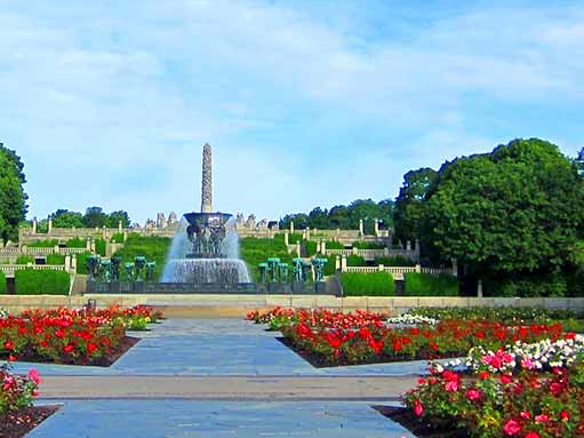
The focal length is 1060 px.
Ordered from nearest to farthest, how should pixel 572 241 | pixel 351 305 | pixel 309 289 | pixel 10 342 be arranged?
pixel 10 342 → pixel 351 305 → pixel 309 289 → pixel 572 241

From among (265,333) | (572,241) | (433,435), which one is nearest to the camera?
(433,435)

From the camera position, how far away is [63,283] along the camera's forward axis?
48.9m

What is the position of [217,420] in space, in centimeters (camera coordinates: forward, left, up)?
(1126, 80, -213)

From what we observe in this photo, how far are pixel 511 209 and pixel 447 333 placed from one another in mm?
38648

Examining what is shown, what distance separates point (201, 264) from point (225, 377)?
109ft

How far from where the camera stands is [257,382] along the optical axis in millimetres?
14953

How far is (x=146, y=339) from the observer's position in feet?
77.3

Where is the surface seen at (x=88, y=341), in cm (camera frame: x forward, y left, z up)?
(1790, 347, -209)

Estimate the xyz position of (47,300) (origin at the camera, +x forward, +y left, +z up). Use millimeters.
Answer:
(38656, 9057, -3011)

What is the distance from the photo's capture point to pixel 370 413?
39.6ft

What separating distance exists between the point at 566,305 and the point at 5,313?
20.6 meters

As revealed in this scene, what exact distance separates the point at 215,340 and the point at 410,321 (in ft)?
19.0

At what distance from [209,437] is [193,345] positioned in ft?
37.4

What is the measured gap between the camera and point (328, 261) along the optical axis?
2701 inches

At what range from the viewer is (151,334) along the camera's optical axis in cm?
2519

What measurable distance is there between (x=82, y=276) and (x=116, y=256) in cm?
1707

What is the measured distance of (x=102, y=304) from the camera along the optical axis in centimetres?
3808

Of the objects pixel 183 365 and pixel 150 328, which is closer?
pixel 183 365

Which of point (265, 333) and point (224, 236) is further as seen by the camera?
point (224, 236)

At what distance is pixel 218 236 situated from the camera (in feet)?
172

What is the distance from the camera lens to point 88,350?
58.2 ft

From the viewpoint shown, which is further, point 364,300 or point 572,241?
point 572,241
